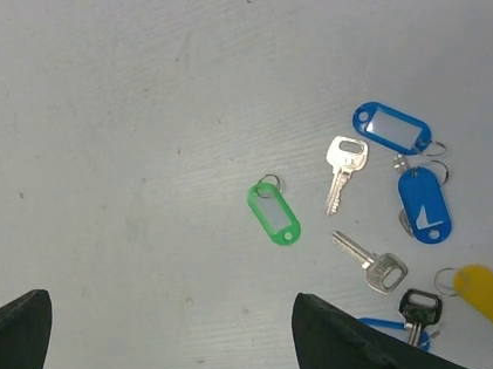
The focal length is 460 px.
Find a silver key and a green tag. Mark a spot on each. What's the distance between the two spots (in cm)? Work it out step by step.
Silver key: pixel (387, 270), depth ≈ 29.9 cm
Green tag: pixel (267, 203), depth ≈ 32.8 cm
Offset across the image ≈ 8.6 cm
Depth offset = 32.8 - 29.9 = 2.9 cm
Distance = sqrt(offset across the image^2 + depth offset^2) = sqrt(8.6^2 + 2.9^2) = 9.1 cm
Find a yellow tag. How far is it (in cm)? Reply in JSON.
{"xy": [478, 285], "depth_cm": 27.8}
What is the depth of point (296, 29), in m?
0.309
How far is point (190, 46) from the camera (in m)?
0.343
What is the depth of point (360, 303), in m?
0.309
